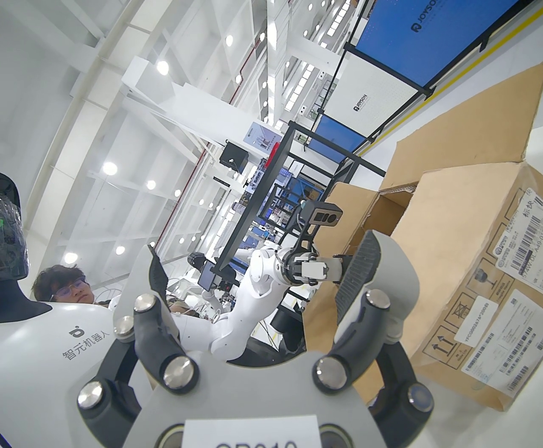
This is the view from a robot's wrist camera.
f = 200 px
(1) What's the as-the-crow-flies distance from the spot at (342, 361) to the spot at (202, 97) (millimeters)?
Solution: 4433mm
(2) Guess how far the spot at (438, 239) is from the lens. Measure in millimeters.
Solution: 229mm
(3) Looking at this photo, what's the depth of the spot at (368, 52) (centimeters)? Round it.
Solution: 226cm
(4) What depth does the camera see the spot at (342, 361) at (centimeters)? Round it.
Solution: 6cm
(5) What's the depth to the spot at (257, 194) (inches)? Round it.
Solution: 36in
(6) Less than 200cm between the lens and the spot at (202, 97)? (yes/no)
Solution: no
